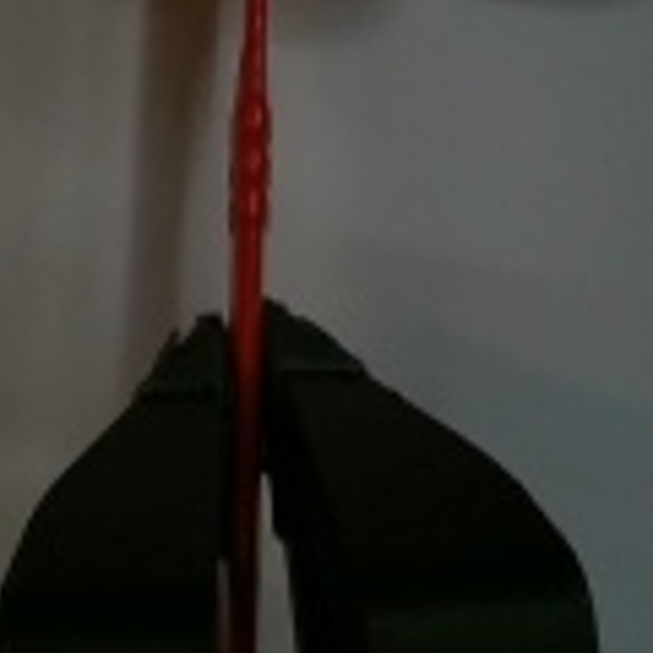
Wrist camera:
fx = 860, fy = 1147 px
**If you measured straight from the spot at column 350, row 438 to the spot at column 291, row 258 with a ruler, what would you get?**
Roughly 81 mm.

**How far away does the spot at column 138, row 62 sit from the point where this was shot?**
I'd say 174 mm.

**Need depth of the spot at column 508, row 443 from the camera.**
Depth: 179 mm.

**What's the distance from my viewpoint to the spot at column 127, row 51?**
It's 174 mm away.

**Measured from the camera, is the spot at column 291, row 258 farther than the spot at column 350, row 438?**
yep

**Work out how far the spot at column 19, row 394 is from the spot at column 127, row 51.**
Estimated: 58 mm.

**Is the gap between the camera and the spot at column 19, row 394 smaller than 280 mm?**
yep

